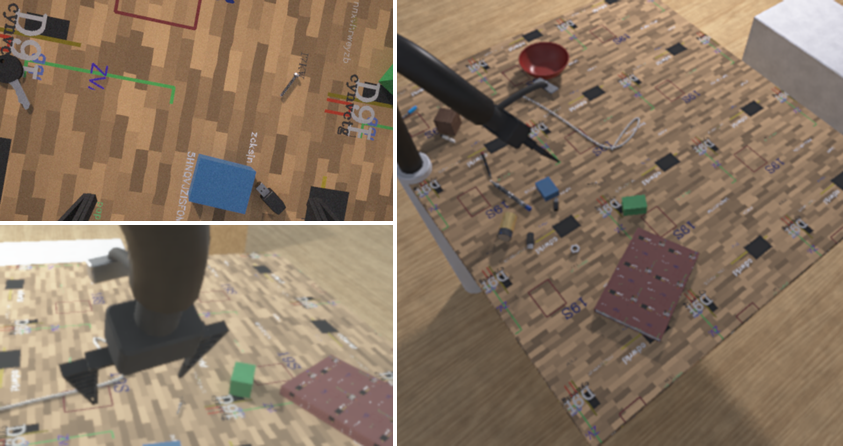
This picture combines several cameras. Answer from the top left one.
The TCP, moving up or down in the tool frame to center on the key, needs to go 14 mm up.
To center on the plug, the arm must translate right.
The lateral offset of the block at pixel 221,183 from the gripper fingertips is 14 mm right.
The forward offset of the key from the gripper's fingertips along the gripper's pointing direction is 121 mm.
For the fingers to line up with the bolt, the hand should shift 82 mm right.
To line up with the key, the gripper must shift left.
